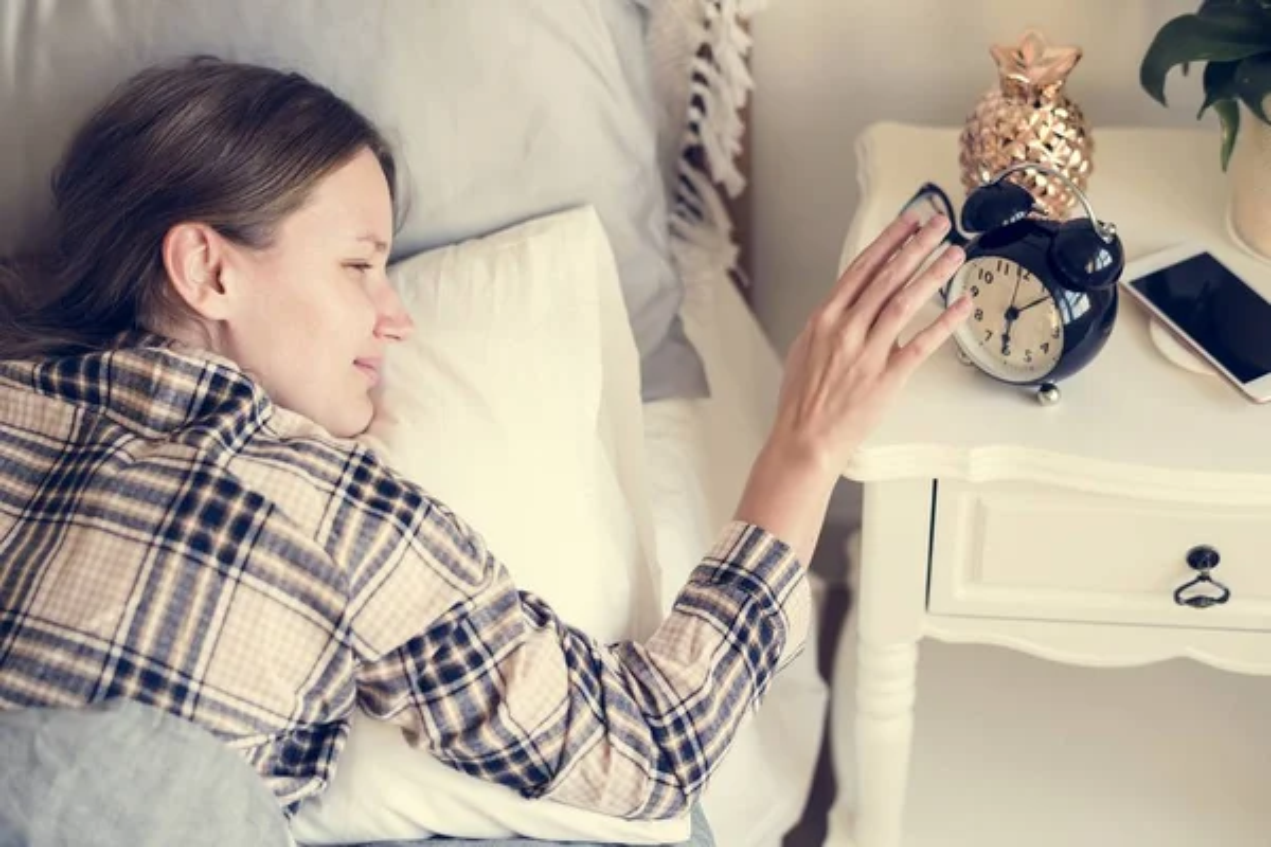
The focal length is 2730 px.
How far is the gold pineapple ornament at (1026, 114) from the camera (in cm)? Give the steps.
Edges: (1040, 36), (1040, 209)
True span ≈ 12.6 cm
Apparent span = 209 − 36 = 173 px
Depth = focal length × true span ÷ apparent span = 2730 × 12.6 ÷ 173 = 198.8 cm
